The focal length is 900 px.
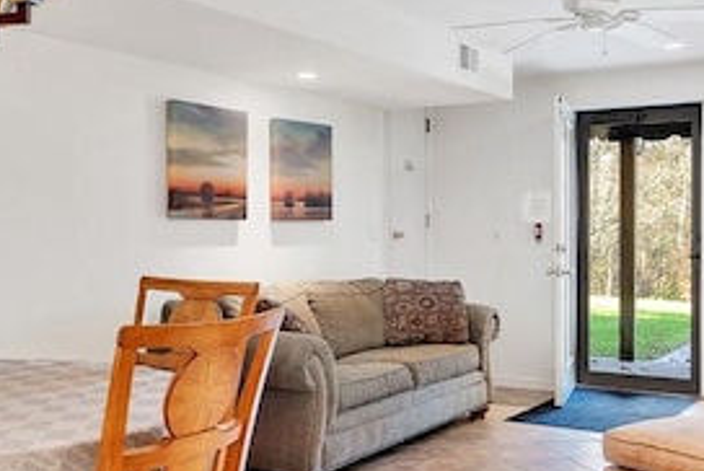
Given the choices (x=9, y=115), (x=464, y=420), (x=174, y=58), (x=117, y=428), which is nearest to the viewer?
(x=117, y=428)

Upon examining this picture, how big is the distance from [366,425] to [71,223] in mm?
1764

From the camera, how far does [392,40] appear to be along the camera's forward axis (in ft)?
16.1

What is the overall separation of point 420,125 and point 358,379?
10.9ft

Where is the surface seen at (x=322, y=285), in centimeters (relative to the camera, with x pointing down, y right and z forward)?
(30, -19, 539)

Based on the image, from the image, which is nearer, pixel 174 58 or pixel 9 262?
pixel 9 262

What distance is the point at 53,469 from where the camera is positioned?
179 cm

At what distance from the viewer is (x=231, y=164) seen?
17.3 ft

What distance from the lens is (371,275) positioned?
6860 mm

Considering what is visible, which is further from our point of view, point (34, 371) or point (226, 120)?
point (226, 120)

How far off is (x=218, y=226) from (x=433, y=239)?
2684mm

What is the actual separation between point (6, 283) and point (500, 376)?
434 centimetres

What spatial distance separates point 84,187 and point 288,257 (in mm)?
1816

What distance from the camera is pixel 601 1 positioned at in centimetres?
420

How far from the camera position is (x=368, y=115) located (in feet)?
22.5

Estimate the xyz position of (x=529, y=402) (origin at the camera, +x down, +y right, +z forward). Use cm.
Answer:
(116, 122, 641)

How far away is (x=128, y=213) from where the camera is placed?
4560 mm

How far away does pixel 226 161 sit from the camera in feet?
17.2

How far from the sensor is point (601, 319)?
722cm

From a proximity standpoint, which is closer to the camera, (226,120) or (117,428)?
(117,428)

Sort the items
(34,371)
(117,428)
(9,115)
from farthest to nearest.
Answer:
(9,115), (34,371), (117,428)

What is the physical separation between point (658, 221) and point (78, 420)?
18.9ft

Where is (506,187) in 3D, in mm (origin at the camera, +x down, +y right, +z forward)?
(-375, 1187, 7179)
